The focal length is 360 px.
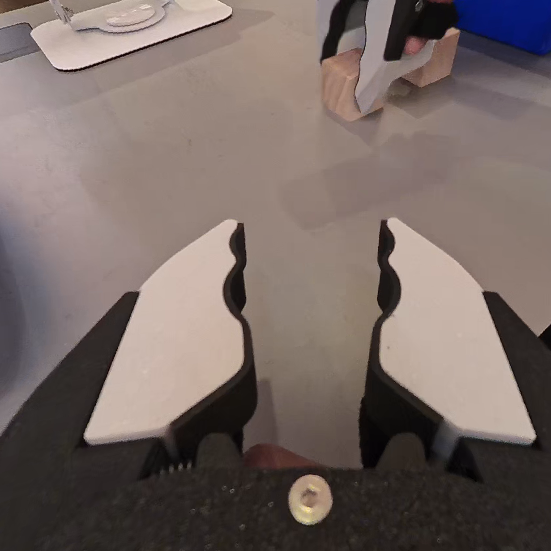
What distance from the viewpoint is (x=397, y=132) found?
0.277 meters

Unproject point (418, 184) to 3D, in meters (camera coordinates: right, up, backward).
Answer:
(0.103, 0.066, -0.242)

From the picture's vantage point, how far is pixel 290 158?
0.278m

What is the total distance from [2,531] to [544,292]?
0.742 ft

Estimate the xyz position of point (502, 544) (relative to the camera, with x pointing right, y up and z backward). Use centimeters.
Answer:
(2.9, -3.3, -4.4)

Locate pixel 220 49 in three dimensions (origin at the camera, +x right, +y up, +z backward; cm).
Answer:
(-6.0, 25.9, -40.0)

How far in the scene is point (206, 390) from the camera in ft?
0.233

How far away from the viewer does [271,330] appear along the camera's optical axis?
0.655 feet

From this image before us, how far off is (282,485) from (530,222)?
0.234 meters

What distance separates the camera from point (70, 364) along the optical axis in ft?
0.260

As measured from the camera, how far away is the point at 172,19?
457mm

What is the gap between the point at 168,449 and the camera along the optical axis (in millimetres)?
67

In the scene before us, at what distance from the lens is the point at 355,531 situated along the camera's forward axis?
0.048 m

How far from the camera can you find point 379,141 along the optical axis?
275mm

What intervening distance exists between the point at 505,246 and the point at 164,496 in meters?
0.221
